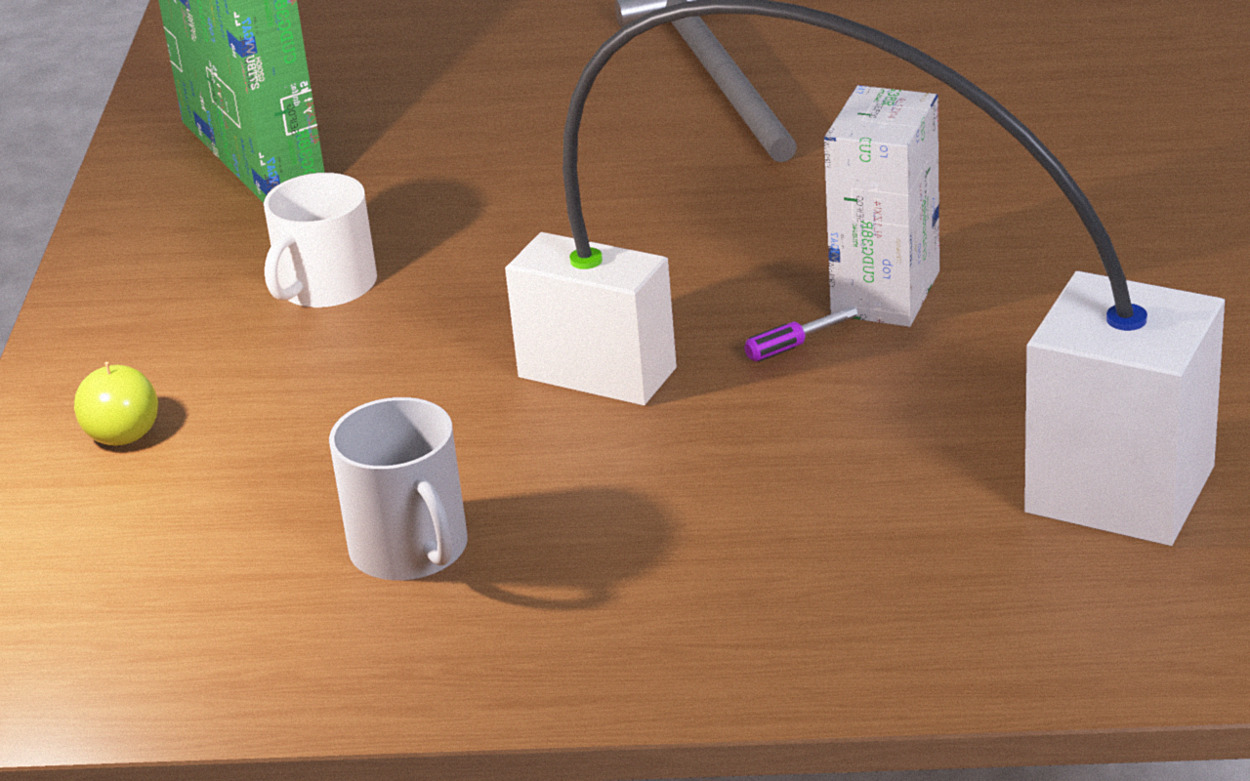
**Please tell me the depth of the box seen at (883, 203) as seen from the camera. A rough figure will do.**
roughly 2.0 meters

**From where this photo was taken, how far away is the mug seen at (318, 240)? A rough figure will do.**
roughly 2.1 meters

**Which is farther from the spot the photo was taken from, point (1135, 712) or the screwdriver seen at (790, 335)?**
the screwdriver seen at (790, 335)

**Camera distance of point (904, 250)? A rough figure will do.**
roughly 2.0 meters

**From the camera's viewpoint, is point (595, 148) closer in than point (570, 244)?**
no

